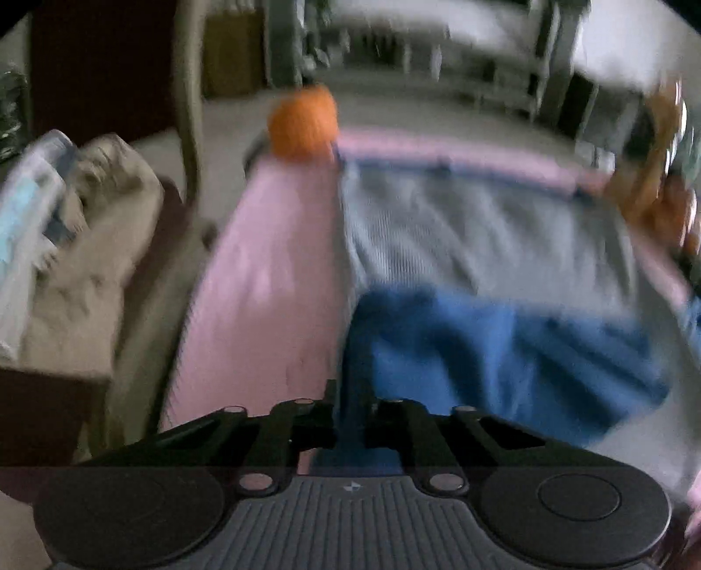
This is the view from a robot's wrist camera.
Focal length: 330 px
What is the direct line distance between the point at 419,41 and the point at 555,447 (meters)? About 2.301 m.
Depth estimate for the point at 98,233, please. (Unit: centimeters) About 22.8 cm.
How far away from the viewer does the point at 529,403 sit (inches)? About 7.5 in.
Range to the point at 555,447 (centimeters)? About 6.5 cm.
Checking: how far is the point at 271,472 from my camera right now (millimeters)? About 61 mm.
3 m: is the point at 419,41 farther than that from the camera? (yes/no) No.
